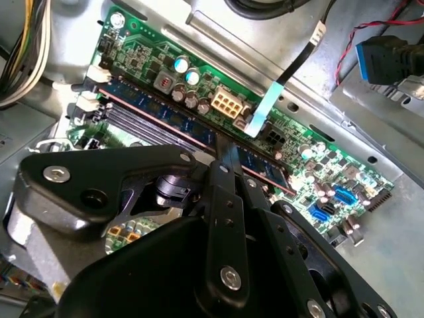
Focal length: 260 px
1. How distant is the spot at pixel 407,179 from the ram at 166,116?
19.7 cm.
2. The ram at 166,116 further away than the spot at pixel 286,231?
Yes.
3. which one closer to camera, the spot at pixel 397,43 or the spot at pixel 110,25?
The spot at pixel 397,43.
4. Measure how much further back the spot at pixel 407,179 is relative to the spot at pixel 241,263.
14.2 cm.
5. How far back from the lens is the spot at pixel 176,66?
15.5 cm.
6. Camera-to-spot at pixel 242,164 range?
17.1 cm.
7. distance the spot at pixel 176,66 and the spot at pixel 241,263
12.3 cm.
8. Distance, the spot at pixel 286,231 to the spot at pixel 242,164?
8.3 cm.
